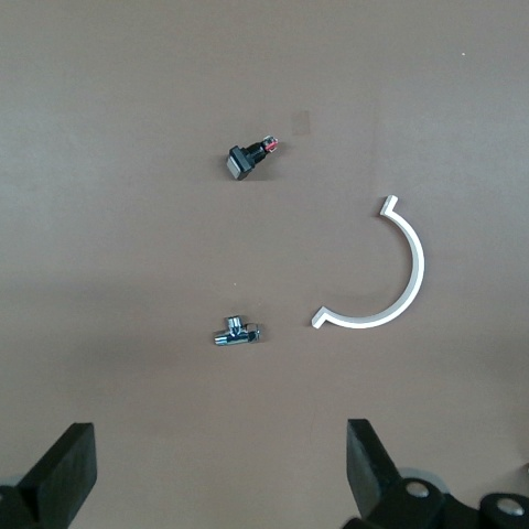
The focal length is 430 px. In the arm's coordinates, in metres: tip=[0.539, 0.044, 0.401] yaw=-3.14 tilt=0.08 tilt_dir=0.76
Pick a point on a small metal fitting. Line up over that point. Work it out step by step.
Small metal fitting: pixel (240, 333)
Spot straight below the gripper: (260, 272)
Error right in the picture ≈ -0.026 m
Error up in the picture ≈ -0.079 m
Picture right, in the arm's axes = (cos(yaw), sin(yaw)) = (cos(-3.14), sin(-3.14)) = (-1.000, -0.002)
Picture up, in the arm's axes = (-sin(yaw), cos(yaw)) = (0.002, -1.000)
Move = error right · picture right + error up · picture up = -0.026 · (-1.000, -0.002) + (-0.079) · (0.002, -1.000) = (0.026, 0.079) m
Target = tip + move = (0.539, 0.044) + (0.026, 0.079) = (0.565, 0.123) m
Distance to move = √(0.026² + 0.079²) = 0.083 m
Already lined up (within 0.02 m)? 0.083 ≥ 0.02, so no
